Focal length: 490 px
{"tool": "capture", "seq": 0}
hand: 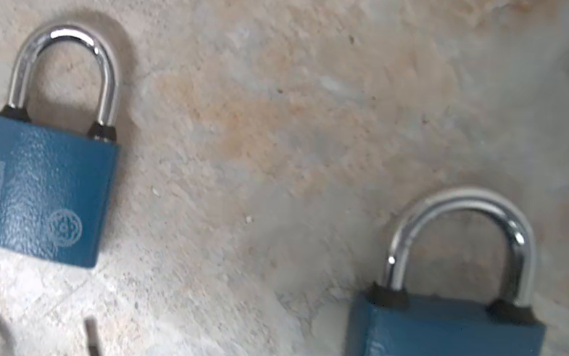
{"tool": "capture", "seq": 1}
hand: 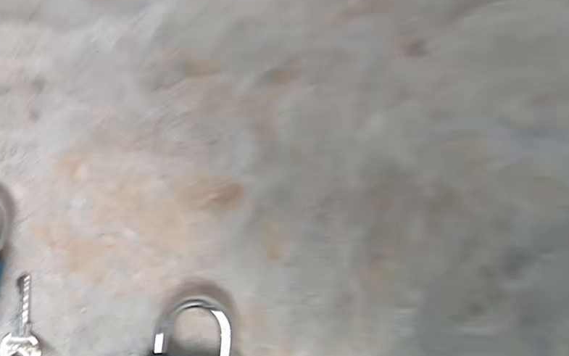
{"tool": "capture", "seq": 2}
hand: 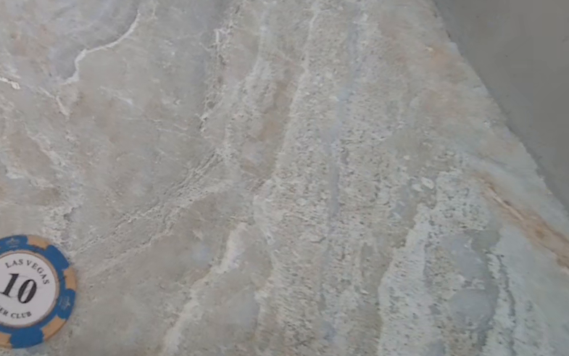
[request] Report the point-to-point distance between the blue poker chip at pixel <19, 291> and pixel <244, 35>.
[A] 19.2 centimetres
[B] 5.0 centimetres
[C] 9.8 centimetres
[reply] [A]
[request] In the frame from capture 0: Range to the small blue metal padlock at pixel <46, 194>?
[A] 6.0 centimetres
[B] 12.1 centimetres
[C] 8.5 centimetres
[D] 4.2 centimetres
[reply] [B]
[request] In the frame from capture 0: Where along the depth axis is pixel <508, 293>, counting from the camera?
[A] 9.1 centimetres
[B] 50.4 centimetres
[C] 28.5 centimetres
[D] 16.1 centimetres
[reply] [D]
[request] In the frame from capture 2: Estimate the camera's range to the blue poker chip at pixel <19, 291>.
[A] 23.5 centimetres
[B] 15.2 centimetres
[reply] [B]
